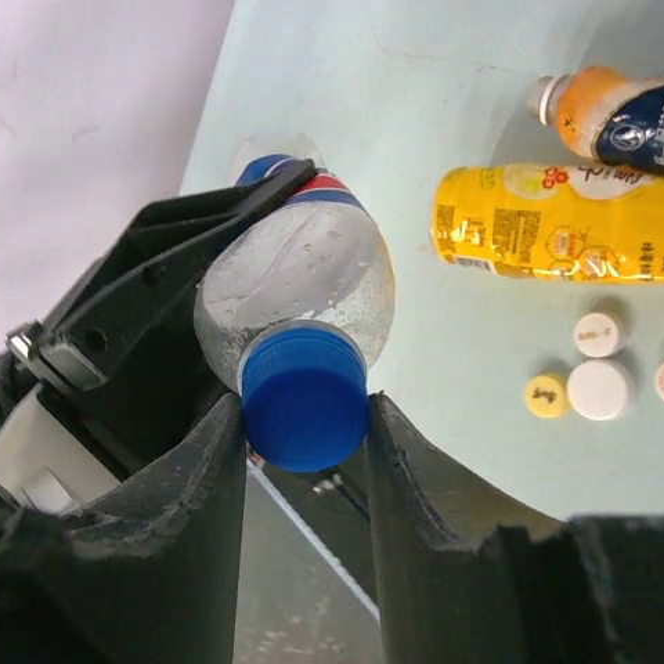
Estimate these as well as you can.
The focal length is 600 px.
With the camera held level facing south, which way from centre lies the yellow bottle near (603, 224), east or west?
west

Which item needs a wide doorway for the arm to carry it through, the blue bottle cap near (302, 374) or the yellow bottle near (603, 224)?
the yellow bottle

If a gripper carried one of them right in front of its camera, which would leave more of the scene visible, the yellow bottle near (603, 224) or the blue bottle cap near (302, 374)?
the blue bottle cap

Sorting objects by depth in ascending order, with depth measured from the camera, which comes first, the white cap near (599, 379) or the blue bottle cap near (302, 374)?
the blue bottle cap

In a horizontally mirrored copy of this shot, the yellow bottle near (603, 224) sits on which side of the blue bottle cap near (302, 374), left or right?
left

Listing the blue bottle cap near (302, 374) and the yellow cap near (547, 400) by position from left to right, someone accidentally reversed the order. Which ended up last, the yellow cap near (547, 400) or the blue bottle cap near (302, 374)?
the blue bottle cap

